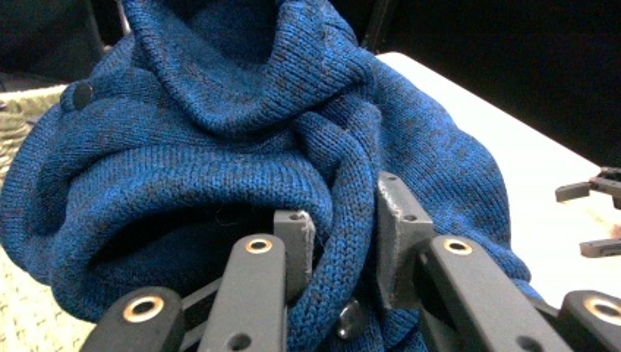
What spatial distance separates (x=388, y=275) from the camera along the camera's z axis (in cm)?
8.2

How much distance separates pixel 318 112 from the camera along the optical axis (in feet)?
0.328

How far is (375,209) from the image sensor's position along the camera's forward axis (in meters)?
0.092

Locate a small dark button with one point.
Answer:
[84, 94]

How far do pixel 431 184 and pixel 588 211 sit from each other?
508mm

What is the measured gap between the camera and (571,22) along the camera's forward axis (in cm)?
107.9

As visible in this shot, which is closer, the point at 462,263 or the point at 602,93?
the point at 462,263

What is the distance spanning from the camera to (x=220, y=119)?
89mm

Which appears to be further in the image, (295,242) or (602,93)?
(602,93)

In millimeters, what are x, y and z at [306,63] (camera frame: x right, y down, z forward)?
(-1, -31, 88)

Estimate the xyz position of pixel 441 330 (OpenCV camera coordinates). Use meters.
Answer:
(0.027, 0.032, 0.065)

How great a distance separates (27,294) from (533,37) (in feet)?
4.991

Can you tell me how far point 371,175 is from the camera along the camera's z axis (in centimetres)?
9.2

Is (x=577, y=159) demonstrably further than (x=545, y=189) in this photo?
Yes

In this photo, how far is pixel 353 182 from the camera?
0.089 meters

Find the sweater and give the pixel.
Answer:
(242, 147)

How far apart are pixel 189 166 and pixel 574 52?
1446 mm

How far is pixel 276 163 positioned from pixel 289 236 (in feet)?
0.074

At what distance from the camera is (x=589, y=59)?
1068 mm
